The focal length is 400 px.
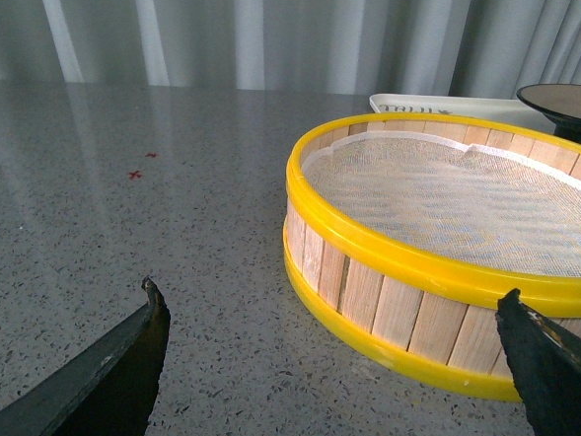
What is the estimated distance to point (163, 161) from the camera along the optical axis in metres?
0.395

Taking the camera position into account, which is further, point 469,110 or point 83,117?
point 469,110

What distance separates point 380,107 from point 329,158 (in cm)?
34.9

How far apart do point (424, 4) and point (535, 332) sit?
0.650 m

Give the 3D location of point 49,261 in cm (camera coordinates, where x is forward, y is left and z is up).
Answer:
(25.0, 15.3, -2.8)

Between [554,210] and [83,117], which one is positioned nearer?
[554,210]

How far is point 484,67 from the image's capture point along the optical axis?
657mm

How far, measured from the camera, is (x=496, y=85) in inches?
26.03

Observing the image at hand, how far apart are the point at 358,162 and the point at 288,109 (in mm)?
296

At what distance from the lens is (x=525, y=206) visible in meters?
0.281

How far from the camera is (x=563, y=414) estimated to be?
0.252 ft

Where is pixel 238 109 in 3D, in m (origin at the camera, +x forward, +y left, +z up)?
(0.567, 0.075, 0.154)

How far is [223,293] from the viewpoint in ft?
0.758

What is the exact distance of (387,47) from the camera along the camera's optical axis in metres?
0.658

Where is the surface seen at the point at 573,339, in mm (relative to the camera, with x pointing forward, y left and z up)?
(80, -59, -25)

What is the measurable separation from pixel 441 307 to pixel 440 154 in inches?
8.26

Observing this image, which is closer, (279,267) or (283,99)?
(279,267)

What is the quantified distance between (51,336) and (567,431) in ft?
0.707

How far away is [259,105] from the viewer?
0.594 metres

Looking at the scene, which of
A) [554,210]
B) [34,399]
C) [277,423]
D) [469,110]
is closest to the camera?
[34,399]

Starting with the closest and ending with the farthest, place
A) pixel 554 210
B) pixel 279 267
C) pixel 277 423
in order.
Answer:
1. pixel 277 423
2. pixel 279 267
3. pixel 554 210

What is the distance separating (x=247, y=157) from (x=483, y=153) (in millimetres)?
223

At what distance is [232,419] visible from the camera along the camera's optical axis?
163 millimetres
